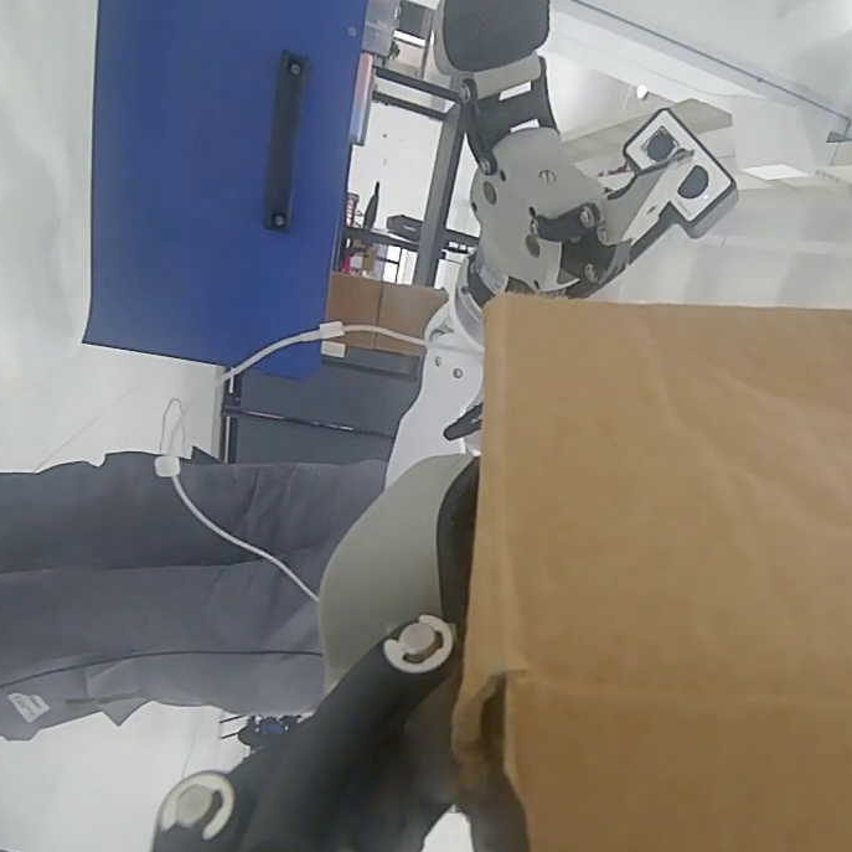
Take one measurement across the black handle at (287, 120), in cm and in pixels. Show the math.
Actual span ≈ 14.0 cm
Edge pixels: (275, 229), (295, 53)
Span in pixels = √((295 − 275)² + (229 − 53)²) = 177 px
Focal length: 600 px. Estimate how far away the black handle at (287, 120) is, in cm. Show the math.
Distance = focal length × actual span / span in pixels = 600 × 14.0 / 177 = 47.5 cm
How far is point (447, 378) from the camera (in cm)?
42.1
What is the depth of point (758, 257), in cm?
621.5
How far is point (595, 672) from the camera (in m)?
0.061
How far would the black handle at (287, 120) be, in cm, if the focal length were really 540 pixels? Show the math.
Distance = focal length × actual span / span in pixels = 540 × 14.0 / 177 = 42.7 cm
